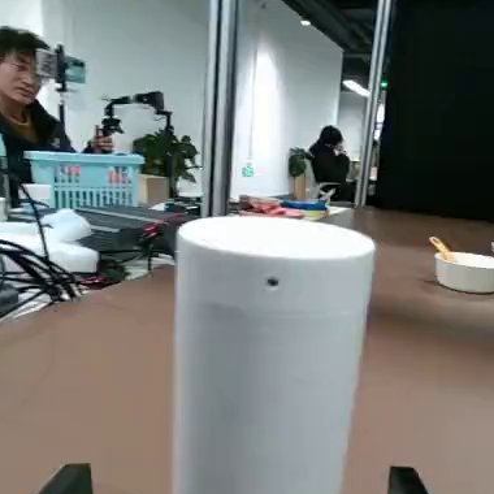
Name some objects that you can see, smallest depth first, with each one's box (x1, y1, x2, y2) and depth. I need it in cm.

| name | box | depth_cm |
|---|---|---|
| white paper cup | [20, 183, 53, 205] | 118.0 |
| blue plastic basket | [25, 151, 144, 209] | 125.0 |

